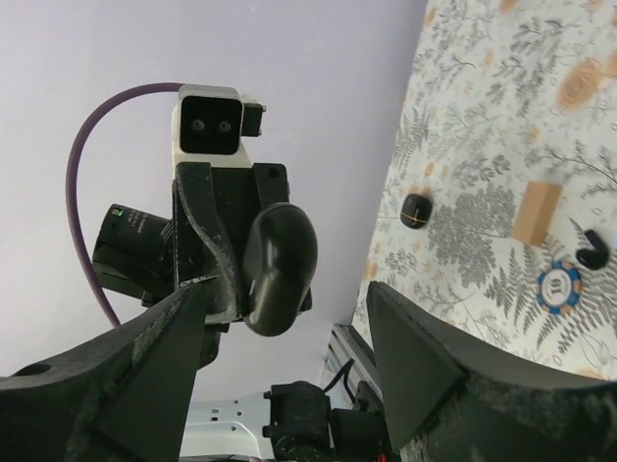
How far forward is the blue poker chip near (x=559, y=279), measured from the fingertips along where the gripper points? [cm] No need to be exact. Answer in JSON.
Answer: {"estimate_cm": 10}
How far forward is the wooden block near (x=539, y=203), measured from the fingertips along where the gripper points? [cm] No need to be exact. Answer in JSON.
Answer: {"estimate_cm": 15}
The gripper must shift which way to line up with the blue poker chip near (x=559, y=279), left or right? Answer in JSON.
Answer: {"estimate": "right"}
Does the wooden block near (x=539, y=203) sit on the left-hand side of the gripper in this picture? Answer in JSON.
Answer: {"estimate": false}
